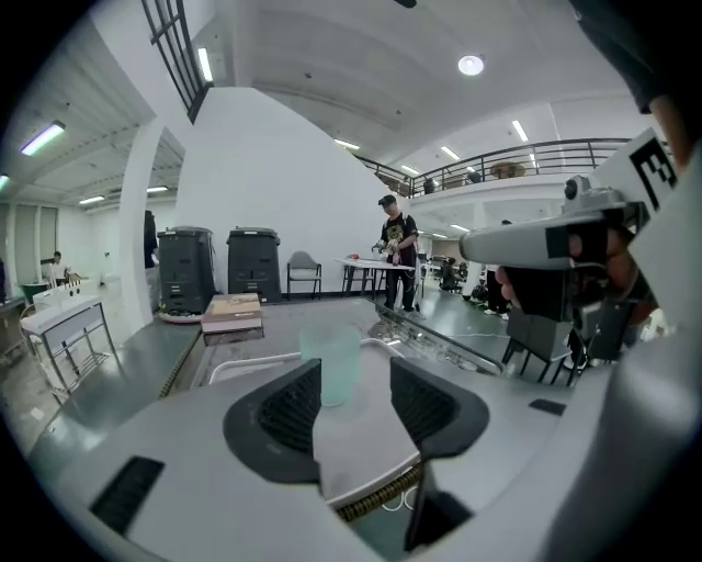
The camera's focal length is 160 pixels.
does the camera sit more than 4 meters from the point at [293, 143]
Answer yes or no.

No

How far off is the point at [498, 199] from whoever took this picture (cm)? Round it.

Around 268 centimeters

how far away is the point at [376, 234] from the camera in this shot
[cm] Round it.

Around 325 centimeters

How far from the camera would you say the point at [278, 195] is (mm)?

Around 2205 millimeters

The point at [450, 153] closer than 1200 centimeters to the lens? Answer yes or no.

Yes

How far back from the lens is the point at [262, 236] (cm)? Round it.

Around 161 centimeters

